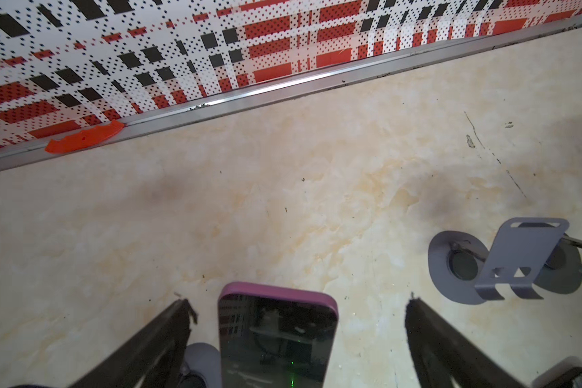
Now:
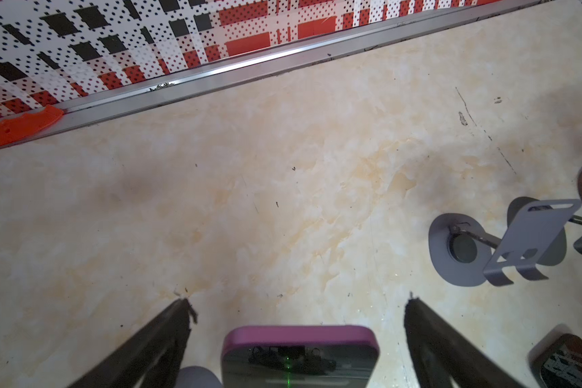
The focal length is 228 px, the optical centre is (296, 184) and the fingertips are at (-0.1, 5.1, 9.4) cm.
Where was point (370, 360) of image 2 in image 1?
[331, 324]
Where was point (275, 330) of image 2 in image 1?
[262, 288]
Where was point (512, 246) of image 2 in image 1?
[502, 262]
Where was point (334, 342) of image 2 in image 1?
[303, 301]
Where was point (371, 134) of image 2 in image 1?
[377, 153]
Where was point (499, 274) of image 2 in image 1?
[491, 290]
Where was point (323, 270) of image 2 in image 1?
[323, 272]
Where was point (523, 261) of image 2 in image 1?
[517, 279]
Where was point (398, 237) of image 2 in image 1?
[397, 249]
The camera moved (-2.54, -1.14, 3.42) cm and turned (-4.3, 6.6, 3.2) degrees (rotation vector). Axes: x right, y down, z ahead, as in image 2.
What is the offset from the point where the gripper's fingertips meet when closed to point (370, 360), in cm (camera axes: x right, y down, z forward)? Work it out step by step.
Match in image 1: (331, 324)
Lens distortion: small
With the camera's turn undone = (331, 324) rotated by (4.3, -6.6, -3.2) degrees = (310, 299)
Parallax in y = 299 - 360 = -61 px
Pixels from centre = 299 - 184 = 115 px
Depth = (focal length · move down - pixels from centre · move ahead) / parallax = (228 · (-1.14) - 115 · 3.42) / (-61) = (-259.92 - 393.3) / (-61) = -653.22 / (-61) = 10.7 cm
Right of the camera ≈ 3.4 cm
Down from the camera ≈ 7.7 cm
Offset = (right, down, depth) - fingertips = (3.4, 7.7, 10.7) - (-0.1, 5.1, 9.4) = (3.5, 2.6, 1.3) cm
Is that point where the fingertips would close? no
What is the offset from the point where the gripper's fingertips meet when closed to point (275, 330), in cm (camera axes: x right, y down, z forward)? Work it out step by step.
Match in image 1: (262, 288)
Lens distortion: small
With the camera's turn undone = (262, 288) rotated by (4.3, -6.6, -3.2) degrees = (241, 272)
Parallax in y = 272 - 330 = -58 px
Pixels from centre = 272 - 184 = 88 px
Depth = (focal length · move down - pixels from centre · move ahead) / parallax = (228 · (-1.14) - 88 · 3.42) / (-58) = (-259.92 - 300.96) / (-58) = -560.88 / (-58) = 9.7 cm
Right of the camera ≈ -0.9 cm
Down from the camera ≈ 5.8 cm
Offset = (right, down, depth) - fingertips = (-0.9, 5.8, 9.7) - (-0.1, 5.1, 9.4) = (-0.8, 0.7, 0.3) cm
Is that point where the fingertips would close? yes
